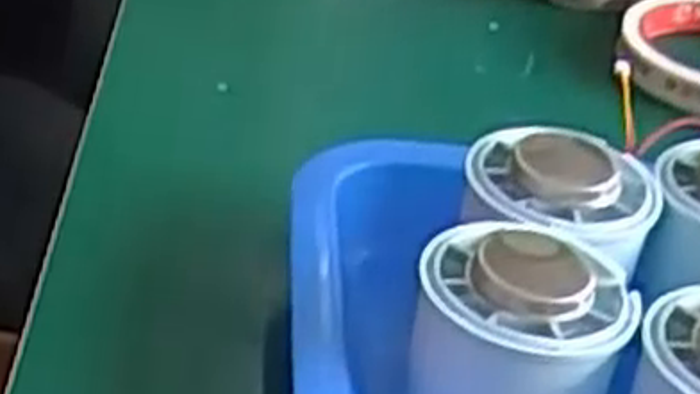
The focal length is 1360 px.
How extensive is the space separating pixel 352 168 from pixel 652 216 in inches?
3.74

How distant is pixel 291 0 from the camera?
26.84 inches

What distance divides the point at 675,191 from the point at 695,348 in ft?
0.24

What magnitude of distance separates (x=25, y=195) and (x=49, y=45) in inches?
4.09

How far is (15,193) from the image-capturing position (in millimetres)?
845

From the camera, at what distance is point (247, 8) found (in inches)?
26.93

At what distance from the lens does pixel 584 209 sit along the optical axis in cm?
38.5

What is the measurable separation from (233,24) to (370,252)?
0.29 m

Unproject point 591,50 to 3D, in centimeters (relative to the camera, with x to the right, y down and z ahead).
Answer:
(10.3, -6.3, 59.8)

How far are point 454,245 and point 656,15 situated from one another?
282 millimetres

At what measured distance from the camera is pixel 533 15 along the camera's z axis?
0.62m

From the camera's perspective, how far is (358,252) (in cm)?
43.7

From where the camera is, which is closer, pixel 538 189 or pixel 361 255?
pixel 538 189

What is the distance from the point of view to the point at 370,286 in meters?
0.43

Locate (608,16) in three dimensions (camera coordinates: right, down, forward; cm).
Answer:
(11.2, -7.9, 60.8)

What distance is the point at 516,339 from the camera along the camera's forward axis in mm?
335

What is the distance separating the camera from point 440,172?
447mm

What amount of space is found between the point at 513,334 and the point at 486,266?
0.063ft

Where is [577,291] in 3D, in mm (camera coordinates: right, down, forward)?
(56, 23, 343)
